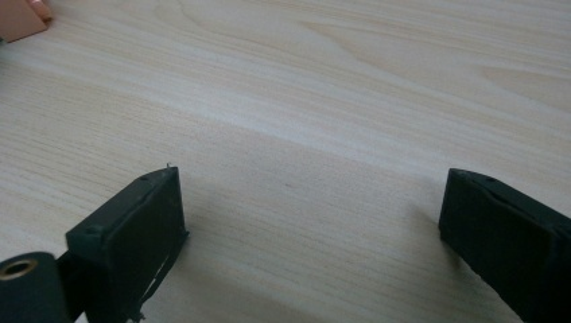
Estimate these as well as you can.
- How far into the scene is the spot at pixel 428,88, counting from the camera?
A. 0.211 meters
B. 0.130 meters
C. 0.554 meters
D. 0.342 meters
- B. 0.130 meters
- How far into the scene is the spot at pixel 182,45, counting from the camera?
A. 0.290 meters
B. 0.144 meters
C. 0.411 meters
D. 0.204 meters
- B. 0.144 meters
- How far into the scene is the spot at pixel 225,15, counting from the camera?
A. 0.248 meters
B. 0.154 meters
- B. 0.154 meters
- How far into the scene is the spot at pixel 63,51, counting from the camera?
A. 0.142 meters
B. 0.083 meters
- A. 0.142 meters
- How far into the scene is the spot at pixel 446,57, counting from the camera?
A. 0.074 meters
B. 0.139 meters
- B. 0.139 meters
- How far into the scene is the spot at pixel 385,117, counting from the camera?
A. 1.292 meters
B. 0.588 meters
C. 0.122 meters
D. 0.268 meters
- C. 0.122 meters
